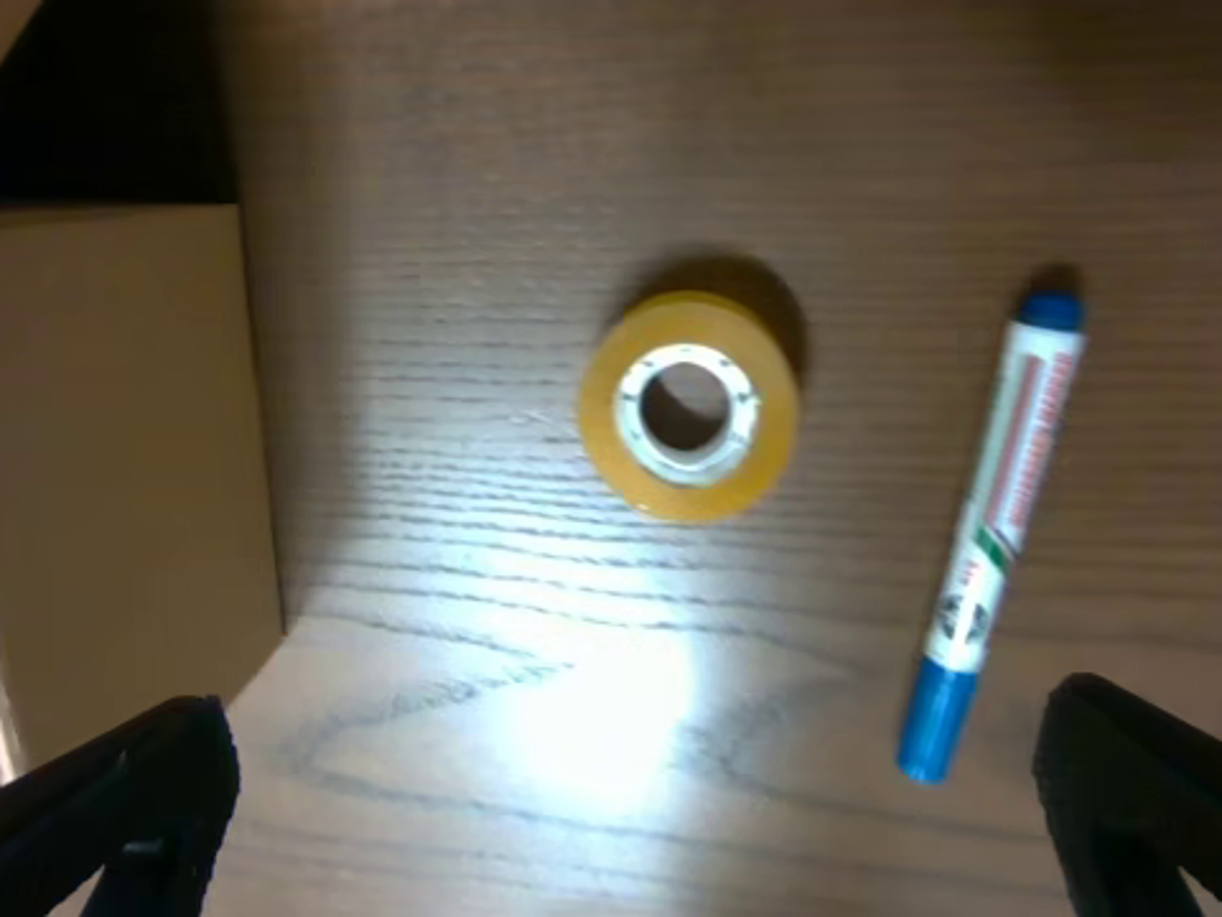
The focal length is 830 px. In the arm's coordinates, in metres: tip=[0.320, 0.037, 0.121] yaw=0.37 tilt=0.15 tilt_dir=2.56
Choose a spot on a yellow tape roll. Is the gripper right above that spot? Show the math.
Yellow tape roll: at (688, 485)
Where the gripper would land: (660, 448)
Gap right in the picture: about 0.008 m
Gap up in the picture: about -0.008 m
Picture right, in the arm's axes = (cos(yaw), sin(yaw)) = (cos(0.37), sin(0.37)) = (0.932, 0.362)
Picture up, in the arm's axes = (-sin(yaw), cos(yaw)) = (-0.362, 0.932)
Move = gap right * picture right + gap up * picture up = 0.008 * (0.932, 0.362) + (-0.008) * (-0.362, 0.932) = (0.010, -0.005) m
Target = tip + move = (0.320, 0.037) + (0.010, -0.005) = (0.330, 0.032) m
Distance to move = sqrt(0.010^2 + (-0.005)^2) = 0.011 m
Lined up (within 0.02 m)? 0.011 < 0.02, so yes
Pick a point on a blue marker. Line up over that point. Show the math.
Blue marker: at (1045, 329)
Where the gripper would land: (660, 448)
Gap right in the picture: about 0.089 m
Gap up in the picture: about 0.032 m
Picture right, in the arm's axes = (cos(yaw), sin(yaw)) = (cos(0.37), sin(0.37)) = (0.932, 0.362)
Picture up, in the arm's axes = (-sin(yaw), cos(yaw)) = (-0.362, 0.932)
Move = gap right * picture right + gap up * picture up = 0.089 * (0.932, 0.362) + 0.032 * (-0.362, 0.932) = (0.071, 0.062) m
Target = tip + move = (0.320, 0.037) + (0.071, 0.062) = (0.391, 0.099) m
Distance to move = sqrt(0.071^2 + 0.062^2) = 0.094 m
Lined up to begin with (within 0.02 m)? 0.094 >= 0.02, so no
